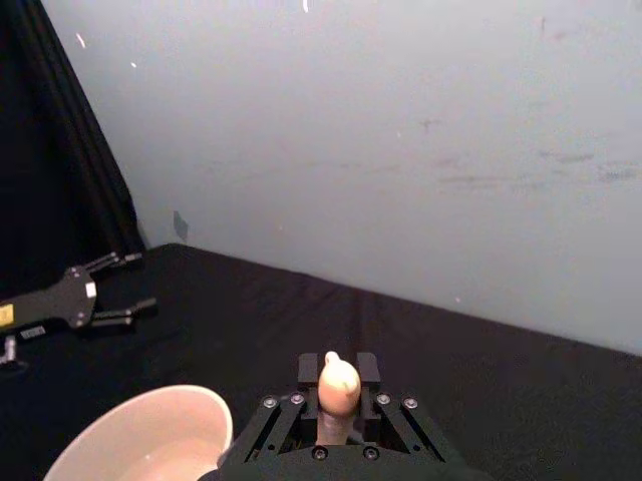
**Find the depth of the spot at pixel [253, 352]. Give it in centimetres.**
46.6cm

**For this photo, is the spot at pixel [218, 342] or the spot at pixel [482, 419] closer to the camera?**
The spot at pixel [482, 419]

**dist the spot at pixel [218, 342] to the spot at pixel [432, 29]? Give it in centimetres.**
42.0cm

**Looking from the camera, how much further away is the spot at pixel [447, 195] than the spot at pixel [147, 418]? Give it in centimetres.**
9.3cm

**what is distance of the spot at pixel [166, 70] to the camera
Give it in centimetres.**
65.2cm

**Give me the depth of the spot at pixel [432, 29]. Give it in centimetres.**
35.5cm

**So how far is the spot at pixel [447, 195] from the spot at pixel [147, 418]? Give it in centimetres.**
35.0cm

